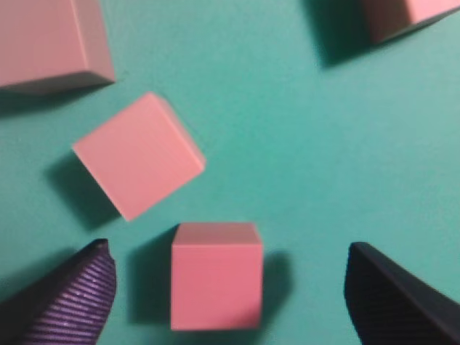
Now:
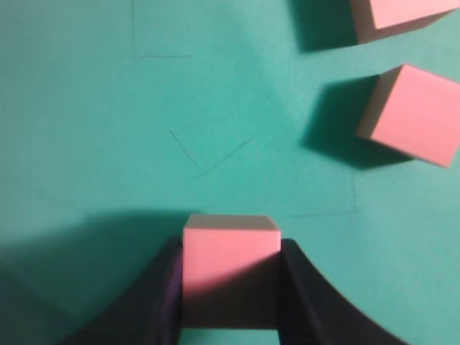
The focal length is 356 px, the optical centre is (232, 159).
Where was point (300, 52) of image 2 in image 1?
[87, 232]
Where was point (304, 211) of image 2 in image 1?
out of view
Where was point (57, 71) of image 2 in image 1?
out of view
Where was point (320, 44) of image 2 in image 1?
[105, 217]
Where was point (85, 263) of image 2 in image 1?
out of view
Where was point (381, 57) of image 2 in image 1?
[172, 207]
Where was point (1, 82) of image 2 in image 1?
out of view
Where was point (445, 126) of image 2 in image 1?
[240, 291]
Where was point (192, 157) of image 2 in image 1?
out of view
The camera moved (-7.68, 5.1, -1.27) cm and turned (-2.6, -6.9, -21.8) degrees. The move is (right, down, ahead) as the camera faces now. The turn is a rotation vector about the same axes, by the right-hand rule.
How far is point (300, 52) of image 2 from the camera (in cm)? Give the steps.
Same point in image 1: (87, 232)
Lens distortion: small
Without the rotation = (87, 232) rotated by (2.6, 6.9, 21.8) degrees = (122, 165)
Shift in x = 122 - 300 = -178 px
Pixels from centre = 122 - 232 = -110 px
Depth = (focal length * move right - pixels from centre * move ahead) / shift = (356 * (-7.68) - (-110) * (-1.27)) / (-178) = (-2734.08 - 139.7) / (-178) = -2873.78 / (-178) = 16.1 cm
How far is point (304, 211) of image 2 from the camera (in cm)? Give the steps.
Same point in image 1: out of view, so can't triangulate
Estimated depth: about 17.0 cm
